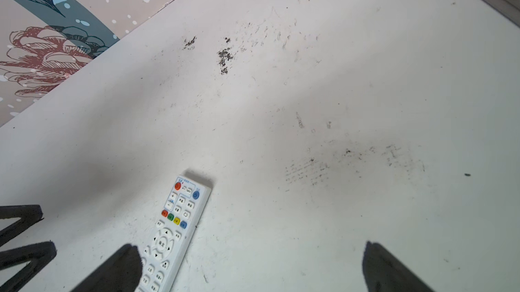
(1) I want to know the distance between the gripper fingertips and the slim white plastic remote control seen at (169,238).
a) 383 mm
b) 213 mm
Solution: b
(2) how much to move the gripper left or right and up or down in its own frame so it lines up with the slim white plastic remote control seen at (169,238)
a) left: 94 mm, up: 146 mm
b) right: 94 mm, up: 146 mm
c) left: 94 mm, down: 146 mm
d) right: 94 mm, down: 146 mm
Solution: c
